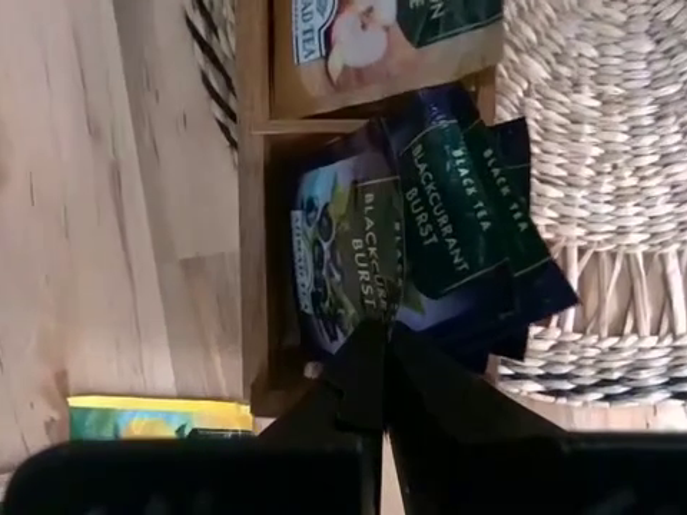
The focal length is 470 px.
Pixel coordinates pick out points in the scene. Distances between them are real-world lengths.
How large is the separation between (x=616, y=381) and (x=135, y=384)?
7.94 inches

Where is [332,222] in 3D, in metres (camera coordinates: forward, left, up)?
(0.134, 0.003, 0.010)

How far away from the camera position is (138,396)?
19.2 cm

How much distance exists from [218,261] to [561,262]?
14.3 cm

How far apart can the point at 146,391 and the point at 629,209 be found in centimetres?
21.5

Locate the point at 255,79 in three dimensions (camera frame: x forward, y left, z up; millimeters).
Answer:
(141, 27, 54)

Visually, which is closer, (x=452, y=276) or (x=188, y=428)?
(x=452, y=276)

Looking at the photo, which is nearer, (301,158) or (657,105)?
(301,158)

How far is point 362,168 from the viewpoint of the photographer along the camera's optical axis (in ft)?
0.43

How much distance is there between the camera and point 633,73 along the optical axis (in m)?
0.19

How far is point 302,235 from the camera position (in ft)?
0.46

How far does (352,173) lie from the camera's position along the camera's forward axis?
0.433 feet

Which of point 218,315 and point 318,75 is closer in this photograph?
point 318,75

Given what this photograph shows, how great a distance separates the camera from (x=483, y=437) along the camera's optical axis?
0.06m

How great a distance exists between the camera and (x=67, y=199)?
19.0 centimetres

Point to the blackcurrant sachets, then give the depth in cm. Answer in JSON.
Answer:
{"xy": [414, 222], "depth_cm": 12.2}

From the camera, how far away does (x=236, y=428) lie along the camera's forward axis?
0.19m

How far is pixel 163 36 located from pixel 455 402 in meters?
0.19
